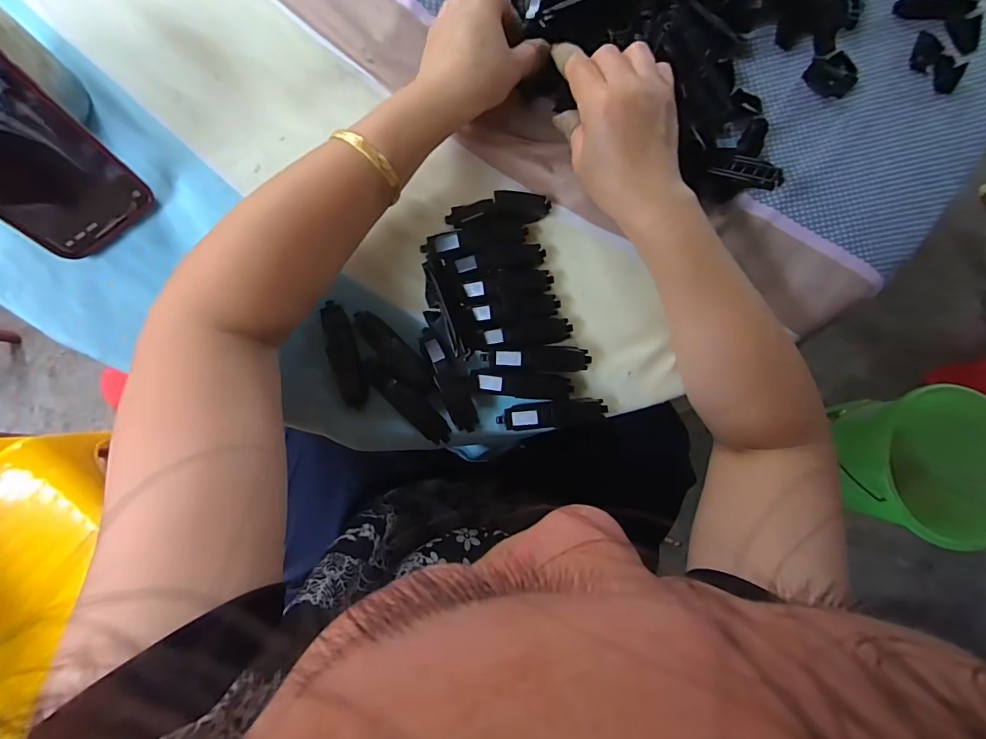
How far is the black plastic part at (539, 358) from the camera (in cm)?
32.9
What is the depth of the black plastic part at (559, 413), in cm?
32.6
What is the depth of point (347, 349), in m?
0.311
